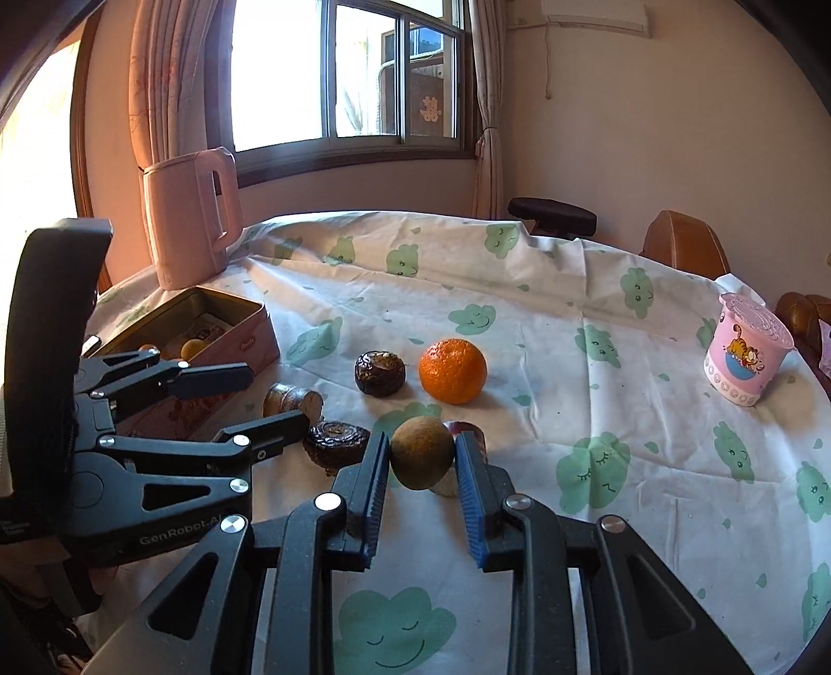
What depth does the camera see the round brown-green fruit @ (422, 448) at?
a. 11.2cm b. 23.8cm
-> a
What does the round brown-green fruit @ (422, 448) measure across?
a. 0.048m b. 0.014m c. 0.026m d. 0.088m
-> c
